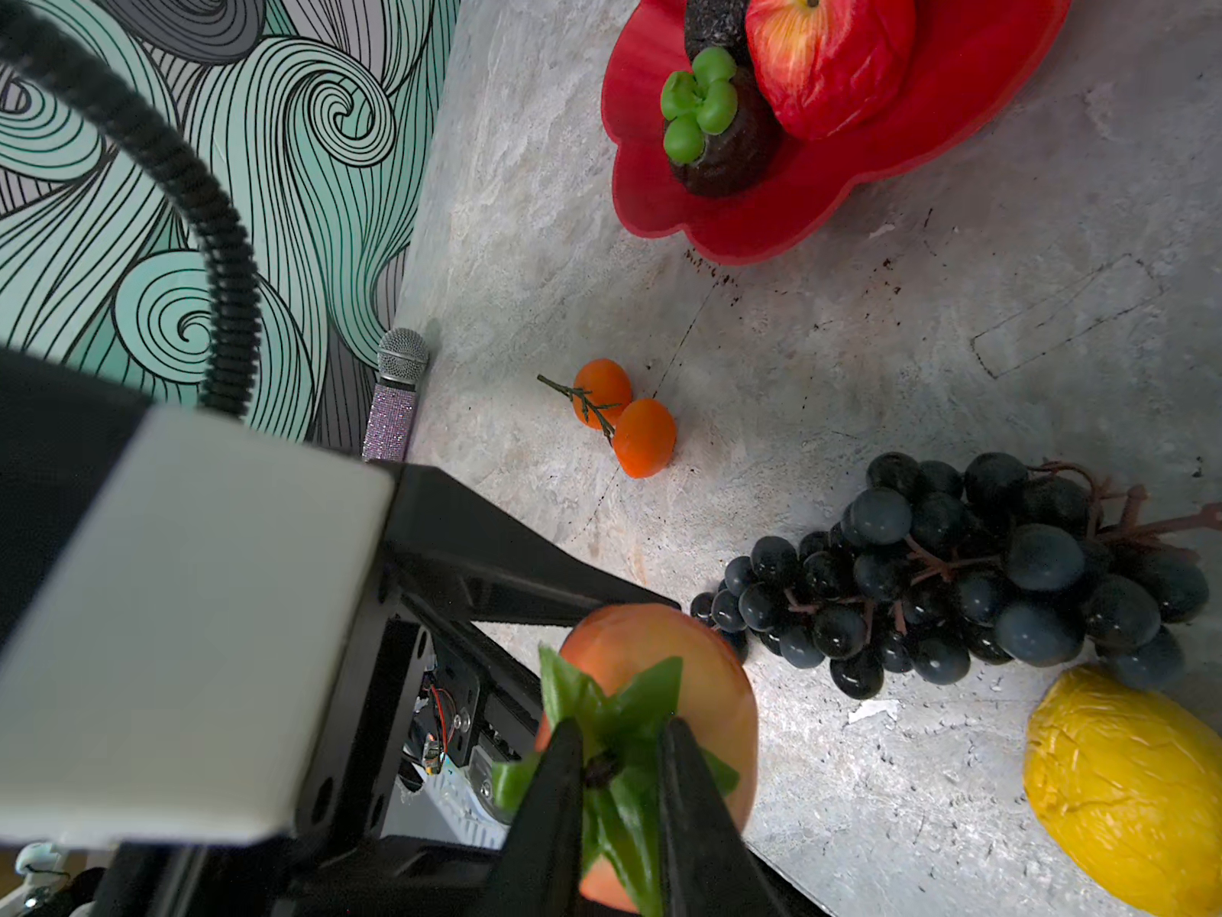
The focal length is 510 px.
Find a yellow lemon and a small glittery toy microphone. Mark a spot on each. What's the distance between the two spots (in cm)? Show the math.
Yellow lemon: pixel (1148, 785), depth ≈ 12.9 cm
Small glittery toy microphone: pixel (398, 398), depth ≈ 53.9 cm
Gap in the image plane ≈ 38.6 cm
Depth gap = 53.9 - 12.9 = 41.0 cm
Distance = sqrt(gap in the image plane^2 + depth gap^2) = sqrt(38.6^2 + 41.0^2) = 56.3 cm
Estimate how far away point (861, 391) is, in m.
0.242
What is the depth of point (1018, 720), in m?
0.187
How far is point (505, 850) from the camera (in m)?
0.063
